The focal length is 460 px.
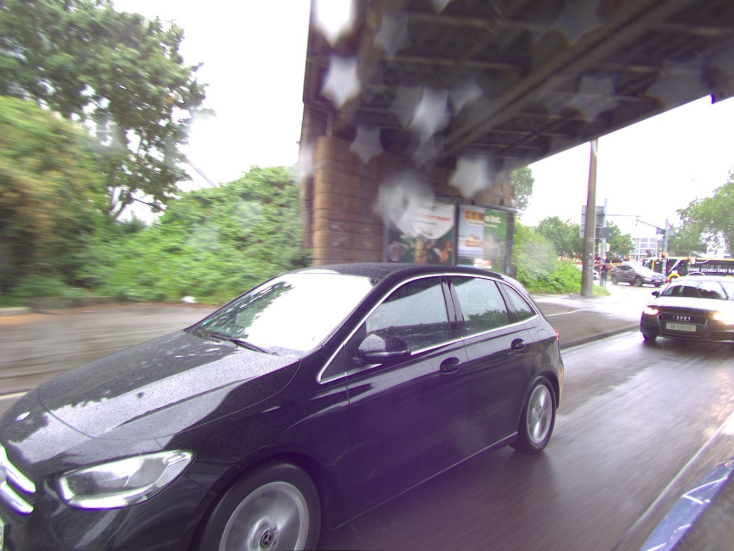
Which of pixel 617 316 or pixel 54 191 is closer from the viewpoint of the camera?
pixel 54 191

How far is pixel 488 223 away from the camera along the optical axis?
61.3ft

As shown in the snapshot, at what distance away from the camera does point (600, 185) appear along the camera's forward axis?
22.5 m

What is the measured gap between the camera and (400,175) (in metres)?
14.9

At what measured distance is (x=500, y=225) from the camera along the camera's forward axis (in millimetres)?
19302

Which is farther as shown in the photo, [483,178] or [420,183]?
[483,178]

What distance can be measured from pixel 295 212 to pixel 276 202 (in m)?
2.41

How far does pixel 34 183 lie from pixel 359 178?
26.9 feet

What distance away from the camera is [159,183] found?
2836cm

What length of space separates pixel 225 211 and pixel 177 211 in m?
1.94

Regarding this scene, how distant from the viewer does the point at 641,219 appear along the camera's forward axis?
1710 inches

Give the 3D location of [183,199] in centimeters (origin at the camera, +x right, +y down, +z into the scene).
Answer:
(-791, -312, 1898)

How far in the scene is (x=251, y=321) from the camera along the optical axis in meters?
3.58

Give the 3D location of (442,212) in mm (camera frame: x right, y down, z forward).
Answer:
(2632, -2165, 16434)

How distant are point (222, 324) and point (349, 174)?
34.1 feet

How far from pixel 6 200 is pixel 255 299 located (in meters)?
7.51

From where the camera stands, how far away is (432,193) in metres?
15.1

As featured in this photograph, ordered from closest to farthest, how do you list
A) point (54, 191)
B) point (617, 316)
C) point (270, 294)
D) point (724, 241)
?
point (270, 294) < point (54, 191) < point (617, 316) < point (724, 241)

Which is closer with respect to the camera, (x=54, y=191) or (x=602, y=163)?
(x=54, y=191)

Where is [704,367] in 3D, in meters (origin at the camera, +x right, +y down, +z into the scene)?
(5.24, 1.38, 7.56)

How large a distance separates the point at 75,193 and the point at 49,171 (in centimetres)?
246

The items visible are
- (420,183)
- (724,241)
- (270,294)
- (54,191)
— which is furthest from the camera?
(724,241)

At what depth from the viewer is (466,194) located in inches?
698
